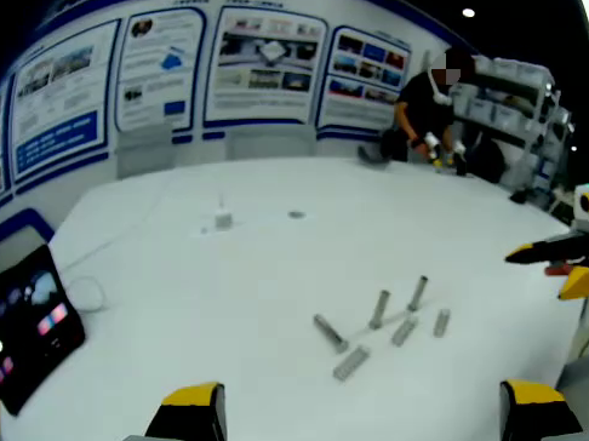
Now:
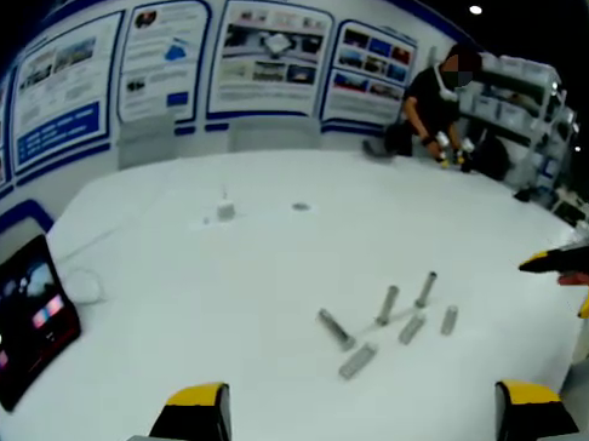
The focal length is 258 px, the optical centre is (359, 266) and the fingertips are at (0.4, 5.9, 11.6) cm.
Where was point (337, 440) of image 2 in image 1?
[332, 439]
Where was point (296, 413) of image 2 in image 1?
[292, 414]
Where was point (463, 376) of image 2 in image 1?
[455, 376]
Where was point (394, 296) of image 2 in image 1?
[386, 300]
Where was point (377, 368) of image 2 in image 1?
[371, 371]
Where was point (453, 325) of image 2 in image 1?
[446, 327]
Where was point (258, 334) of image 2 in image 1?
[255, 339]
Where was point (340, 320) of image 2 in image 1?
[334, 324]
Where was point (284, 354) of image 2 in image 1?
[280, 357]
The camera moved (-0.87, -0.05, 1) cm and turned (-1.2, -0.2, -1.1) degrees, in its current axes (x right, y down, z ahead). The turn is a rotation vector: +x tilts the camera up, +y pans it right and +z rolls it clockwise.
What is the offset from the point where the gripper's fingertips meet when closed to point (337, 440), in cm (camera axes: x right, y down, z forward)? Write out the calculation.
Same point in image 1: (332, 439)
Lens distortion: too large to triangulate
Depth by eye ≈ 19.3 cm
Right of the camera ≈ -1.9 cm
Down from the camera ≈ 15.6 cm
Offset = (right, down, depth) − fingertips = (-1.9, 15.6, 19.3) − (0.4, 5.9, 11.6) = (-2.3, 9.7, 7.7) cm
Between the fingers? no
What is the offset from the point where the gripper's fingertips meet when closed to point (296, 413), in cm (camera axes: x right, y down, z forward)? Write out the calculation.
Same point in image 1: (292, 414)
Lens distortion: too large to triangulate
Depth by eye ≈ 20.6 cm
Right of the camera ≈ -5.8 cm
Down from the camera ≈ 13.6 cm
Offset = (right, down, depth) − fingertips = (-5.8, 13.6, 20.6) − (0.4, 5.9, 11.6) = (-6.2, 7.7, 9.0) cm
Between the fingers? no
